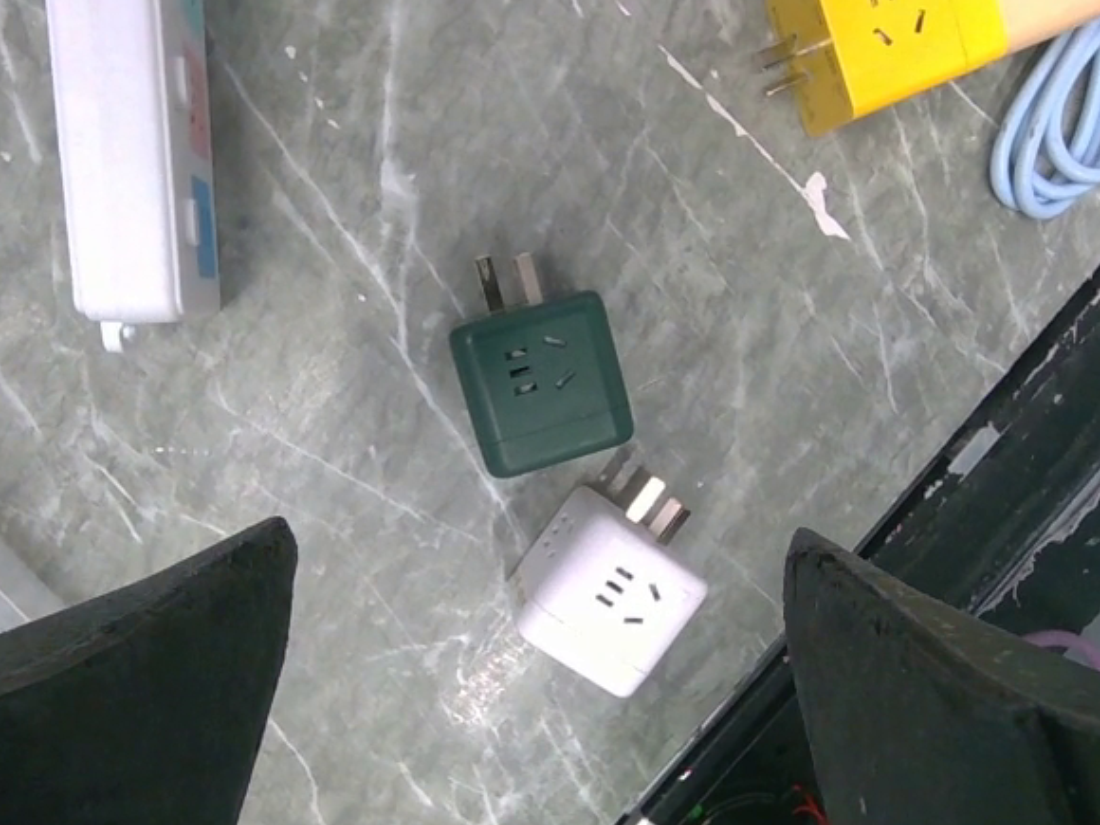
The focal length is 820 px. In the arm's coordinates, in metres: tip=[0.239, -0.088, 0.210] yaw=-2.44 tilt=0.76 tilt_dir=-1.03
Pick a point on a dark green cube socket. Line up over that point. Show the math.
Dark green cube socket: pixel (531, 355)
Where the gripper would land: (495, 438)
Gap right in the picture: about 0.012 m
Gap up in the picture: about 0.029 m
Picture right, in the arm's axes = (cos(yaw), sin(yaw)) = (cos(-2.44), sin(-2.44)) = (-0.764, -0.645)
Picture up, in the arm's axes = (-sin(yaw), cos(yaw)) = (0.645, -0.764)
Move = gap right * picture right + gap up * picture up = 0.012 * (-0.764, -0.645) + 0.029 * (0.645, -0.764) = (0.010, -0.030) m
Target = tip + move = (0.239, -0.088) + (0.010, -0.030) = (0.249, -0.118) m
Length of the move = sqrt(0.010^2 + (-0.030)^2) = 0.032 m
Lined up before moving (within 0.02 m)? 0.032 >= 0.02, so no
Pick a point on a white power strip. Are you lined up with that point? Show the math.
White power strip: pixel (124, 27)
Where the gripper would land: (495, 438)
Gap right in the picture: about -0.108 m
Gap up in the picture: about 0.124 m
Picture right, in the arm's axes = (cos(yaw), sin(yaw)) = (cos(-2.44), sin(-2.44)) = (-0.764, -0.645)
Picture up, in the arm's axes = (-sin(yaw), cos(yaw)) = (0.645, -0.764)
Move = gap right * picture right + gap up * picture up = -0.108 * (-0.764, -0.645) + 0.124 * (0.645, -0.764) = (0.162, -0.025) m
Target = tip + move = (0.239, -0.088) + (0.162, -0.025) = (0.401, -0.113) m
Length of the move = sqrt(0.162^2 + (-0.025)^2) = 0.164 m
Lined up (within 0.02 m)? 0.164 >= 0.02, so no
